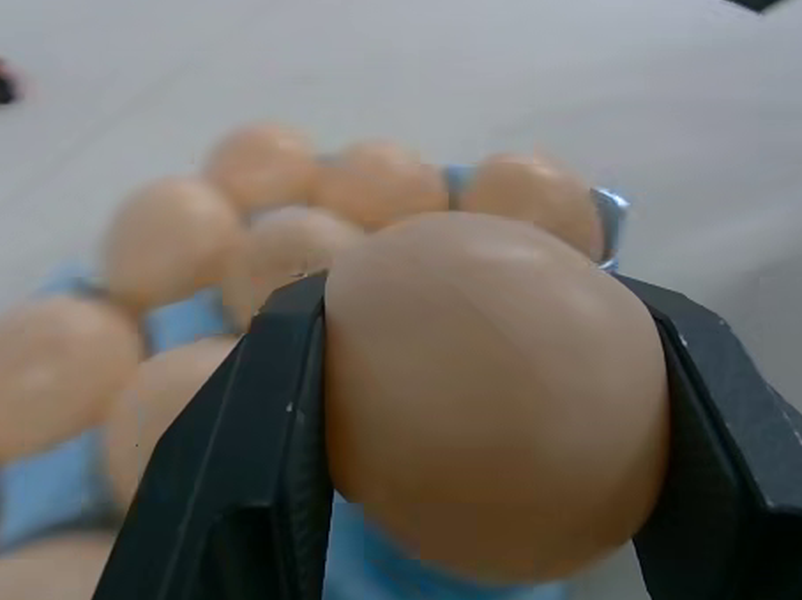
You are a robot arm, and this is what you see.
**Question:** The smooth tan egg @ (497, 385) is how far from the camera? Answer in inches. Spell it out.
**Answer:** Three inches.

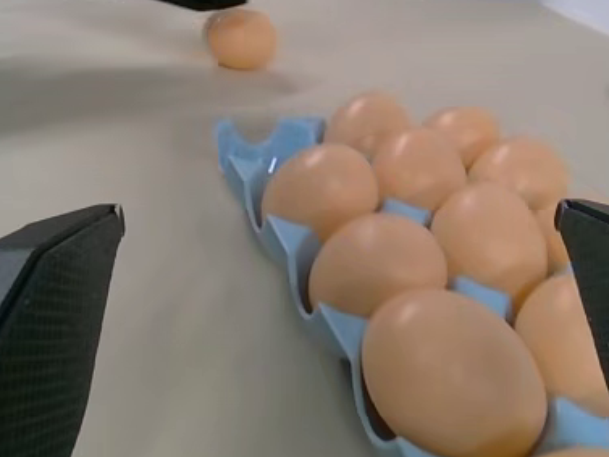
**Question:** The light blue egg carton is how far from the camera? Answer in inches. Spell it out.
**Answer:** Eleven inches.

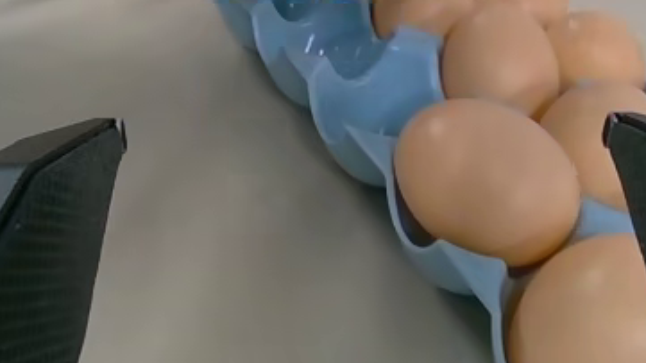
**Question:** The smooth tan egg @ (484, 177) is how far from the camera? Answer in inches. Spell it out.
**Answer:** Seven inches.

